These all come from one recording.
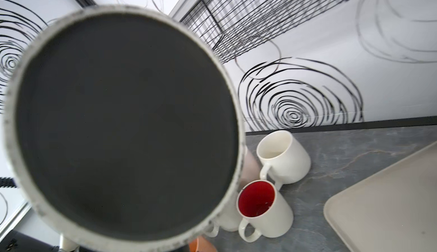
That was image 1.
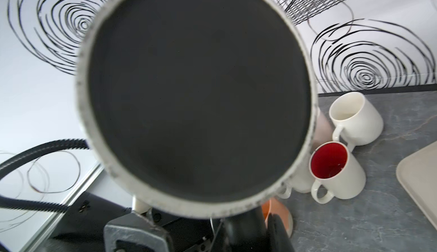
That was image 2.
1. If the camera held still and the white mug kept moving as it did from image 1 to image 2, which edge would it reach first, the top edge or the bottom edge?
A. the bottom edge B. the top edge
B.
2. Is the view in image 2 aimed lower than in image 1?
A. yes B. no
A.
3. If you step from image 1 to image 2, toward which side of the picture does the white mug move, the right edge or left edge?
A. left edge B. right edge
B.
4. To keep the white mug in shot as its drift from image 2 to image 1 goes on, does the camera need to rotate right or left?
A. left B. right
A.
